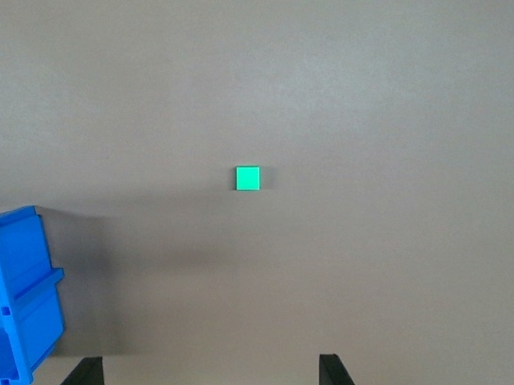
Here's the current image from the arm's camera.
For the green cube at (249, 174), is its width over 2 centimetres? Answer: yep
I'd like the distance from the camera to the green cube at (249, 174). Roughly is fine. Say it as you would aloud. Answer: fifty-six centimetres
